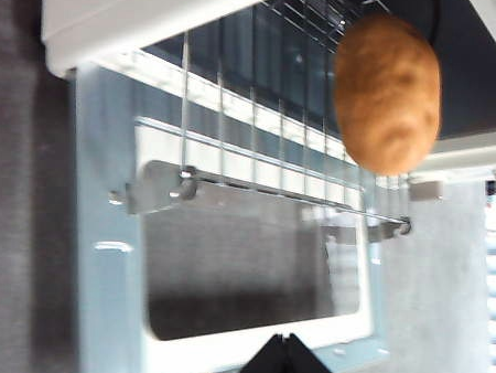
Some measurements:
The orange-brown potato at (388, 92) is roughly 2.4 in across.
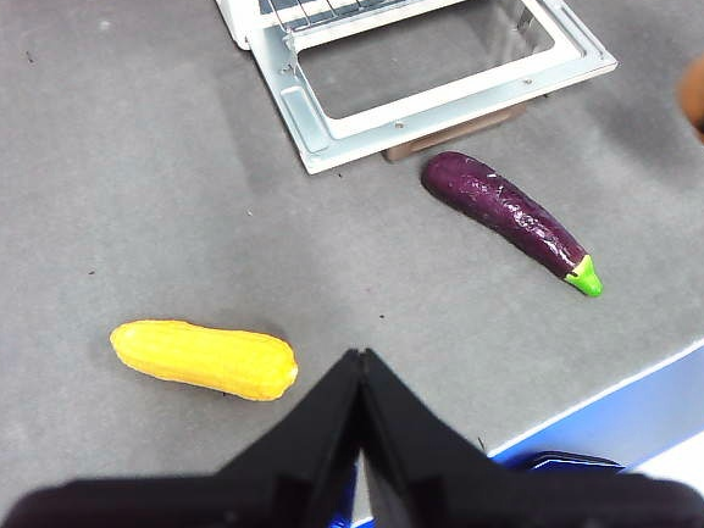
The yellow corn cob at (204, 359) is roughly 1.6 in across.
